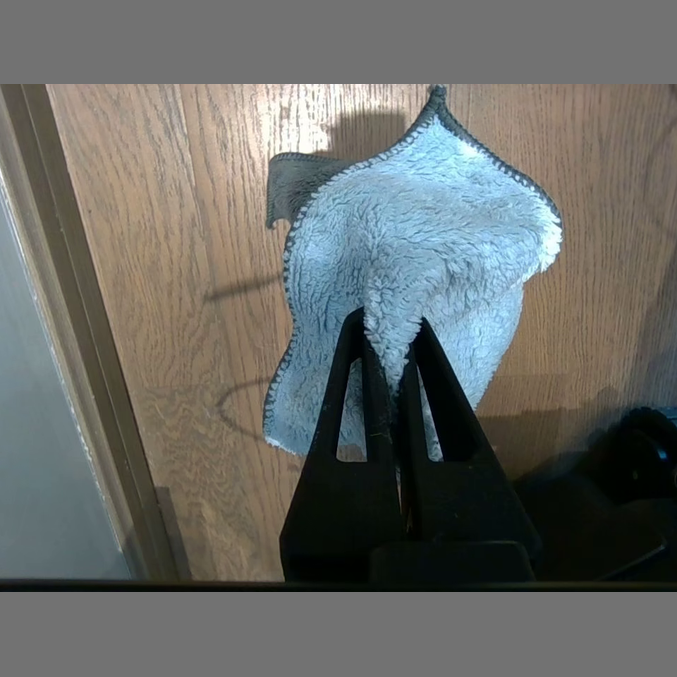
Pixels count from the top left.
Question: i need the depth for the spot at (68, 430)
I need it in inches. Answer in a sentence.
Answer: The scene depth at the spot at (68, 430) is 18.1 inches.

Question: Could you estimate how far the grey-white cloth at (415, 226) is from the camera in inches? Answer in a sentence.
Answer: The estimated depth of the grey-white cloth at (415, 226) from the camera is 5.2 inches.

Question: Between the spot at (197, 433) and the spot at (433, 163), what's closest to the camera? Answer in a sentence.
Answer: Looking at the spot at (197, 433) and the spot at (433, 163), the camera sits closer to the spot at (433, 163).

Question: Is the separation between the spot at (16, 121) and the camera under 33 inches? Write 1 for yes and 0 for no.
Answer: 1

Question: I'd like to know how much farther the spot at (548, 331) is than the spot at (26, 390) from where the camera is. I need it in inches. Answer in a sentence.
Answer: The spot at (548, 331) sits deeper in the scene than the spot at (26, 390), by 3.9 inches.

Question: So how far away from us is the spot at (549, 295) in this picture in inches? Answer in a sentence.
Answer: The camera's distance to the spot at (549, 295) comes out to 19.2 inches.

